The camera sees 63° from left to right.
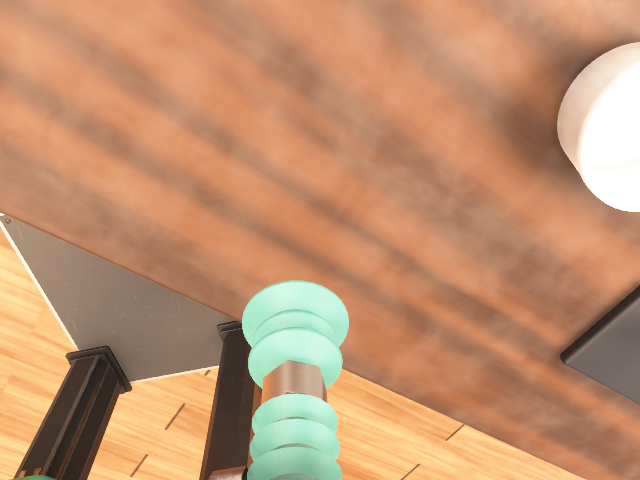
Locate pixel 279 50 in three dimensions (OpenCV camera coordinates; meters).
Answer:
(-0.027, -0.126, 0.350)

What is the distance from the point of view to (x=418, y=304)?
465 mm

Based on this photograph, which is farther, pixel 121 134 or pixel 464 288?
pixel 464 288

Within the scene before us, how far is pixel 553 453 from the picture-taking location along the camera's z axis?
579 millimetres

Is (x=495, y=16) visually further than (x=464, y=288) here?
No

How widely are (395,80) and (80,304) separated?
3.149ft

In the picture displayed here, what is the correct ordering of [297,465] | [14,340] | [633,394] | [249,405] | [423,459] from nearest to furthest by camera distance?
[297,465] < [633,394] < [249,405] < [14,340] < [423,459]

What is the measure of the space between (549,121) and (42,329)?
4.795 feet

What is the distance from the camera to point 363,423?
5.583ft

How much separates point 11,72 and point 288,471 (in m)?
0.366

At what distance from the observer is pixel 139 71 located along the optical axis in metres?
0.354

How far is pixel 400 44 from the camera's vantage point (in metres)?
0.351

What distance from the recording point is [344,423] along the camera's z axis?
1.698 meters

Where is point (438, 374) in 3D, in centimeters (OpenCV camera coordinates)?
(11.5, 13.0, 51.0)

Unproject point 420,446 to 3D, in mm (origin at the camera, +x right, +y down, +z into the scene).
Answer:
(338, 695, 1771)

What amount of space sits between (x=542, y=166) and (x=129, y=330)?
3.220 feet

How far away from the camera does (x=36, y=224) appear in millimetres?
411

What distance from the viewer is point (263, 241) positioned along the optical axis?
42.6cm

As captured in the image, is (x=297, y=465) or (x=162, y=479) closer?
(x=297, y=465)

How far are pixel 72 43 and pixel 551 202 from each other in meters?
0.366

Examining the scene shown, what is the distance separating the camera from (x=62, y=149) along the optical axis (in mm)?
380

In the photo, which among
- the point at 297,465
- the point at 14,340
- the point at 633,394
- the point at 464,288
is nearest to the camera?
the point at 297,465

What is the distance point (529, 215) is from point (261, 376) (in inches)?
14.29
